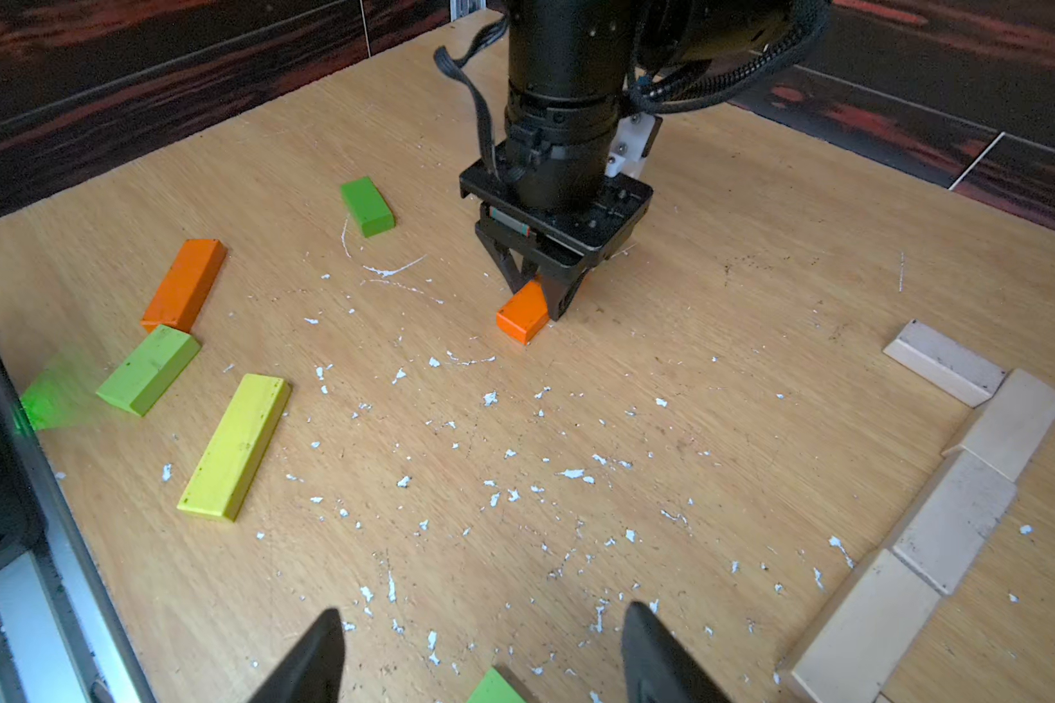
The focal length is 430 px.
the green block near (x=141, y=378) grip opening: 3.5 cm
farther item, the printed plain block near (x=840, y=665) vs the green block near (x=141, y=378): the green block
